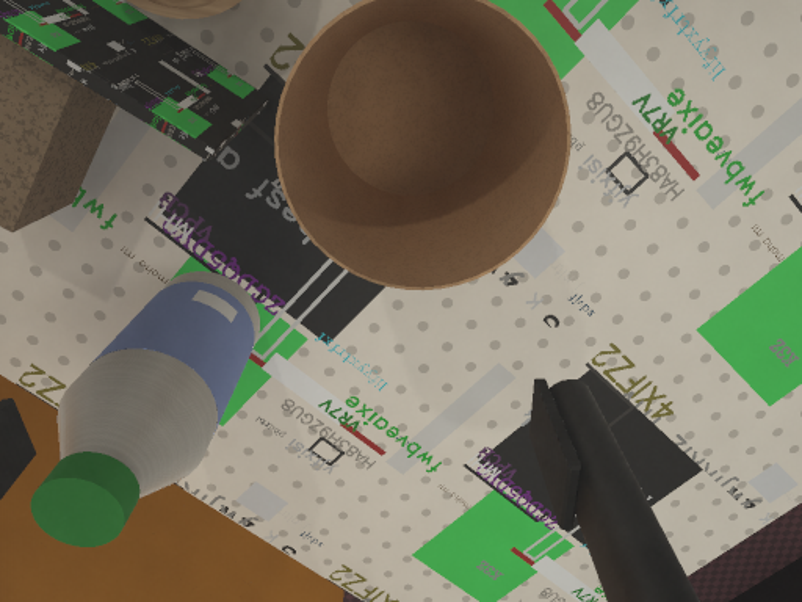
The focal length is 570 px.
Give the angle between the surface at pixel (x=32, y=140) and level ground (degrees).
0 deg

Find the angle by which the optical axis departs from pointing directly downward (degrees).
24 deg

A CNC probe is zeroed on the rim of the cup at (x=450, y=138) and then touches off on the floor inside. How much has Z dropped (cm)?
11.5 cm

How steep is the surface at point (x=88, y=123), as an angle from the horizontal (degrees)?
90 deg

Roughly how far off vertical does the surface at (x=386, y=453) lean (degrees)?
90 deg

